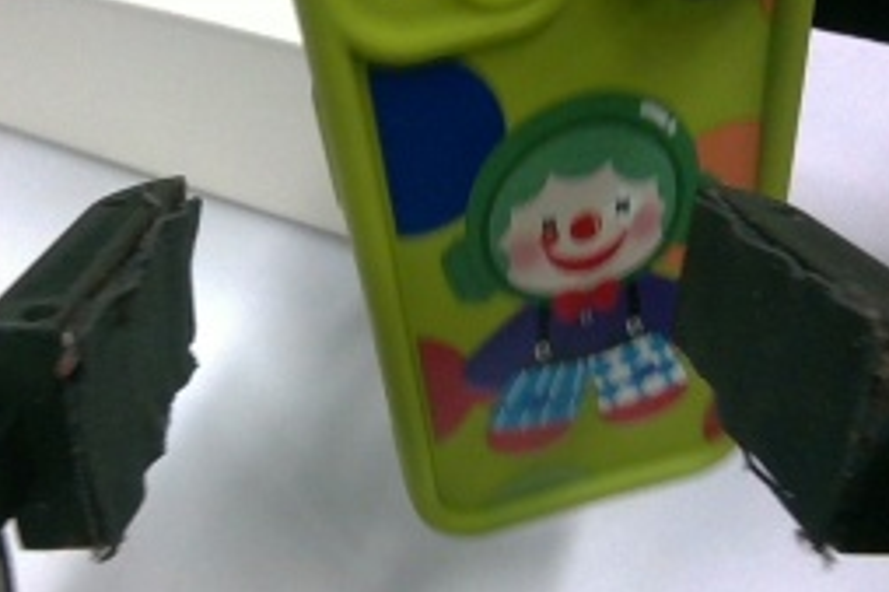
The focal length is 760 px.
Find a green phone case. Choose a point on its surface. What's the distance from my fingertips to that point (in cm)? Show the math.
Where the fingertips would meet: pixel (432, 258), depth: about 11.4 cm
Green phone case: pixel (540, 92), depth: about 12.5 cm
Forward = object depth - fingertip depth = 12.5 - 11.4 = 1.1 cm
Right of the fingertips: about 1.9 cm
Down from the fingertips: about -2.6 cm
Distance = sqrt(forward^2 + right^2 + down^2) = sqrt(1.1^2 + 1.9^2 + (-2.6)^2) = 3.4 cm
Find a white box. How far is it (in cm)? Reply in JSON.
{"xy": [117, 40], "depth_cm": 27.4}
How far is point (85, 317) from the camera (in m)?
0.07
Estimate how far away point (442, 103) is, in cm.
12.3
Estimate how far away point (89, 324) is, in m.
0.07
